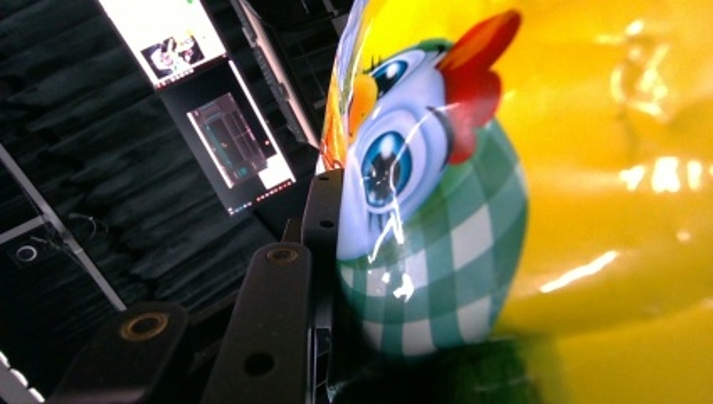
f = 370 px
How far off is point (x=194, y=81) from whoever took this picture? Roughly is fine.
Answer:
I'd estimate 160 centimetres.
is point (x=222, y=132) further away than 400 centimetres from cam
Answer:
no
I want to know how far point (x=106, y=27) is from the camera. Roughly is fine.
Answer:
Roughly 187 centimetres.
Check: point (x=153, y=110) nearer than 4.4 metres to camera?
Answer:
yes
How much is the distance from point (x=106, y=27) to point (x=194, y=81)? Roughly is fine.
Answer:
About 74 centimetres, straight-line.
